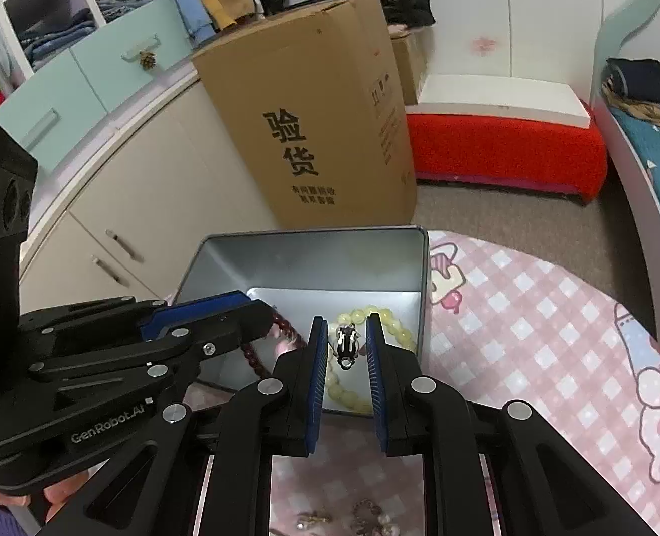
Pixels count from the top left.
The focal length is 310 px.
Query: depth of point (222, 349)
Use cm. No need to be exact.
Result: 12 centimeters.
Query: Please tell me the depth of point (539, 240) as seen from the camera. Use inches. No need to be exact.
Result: 37 inches.
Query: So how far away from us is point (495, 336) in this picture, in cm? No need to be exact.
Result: 17 centimeters.
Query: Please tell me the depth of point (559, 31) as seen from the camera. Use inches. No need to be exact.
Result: 26 inches.
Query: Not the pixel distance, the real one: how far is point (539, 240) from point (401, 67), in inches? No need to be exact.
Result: 31 inches.
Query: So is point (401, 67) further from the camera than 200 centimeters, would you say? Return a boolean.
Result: False
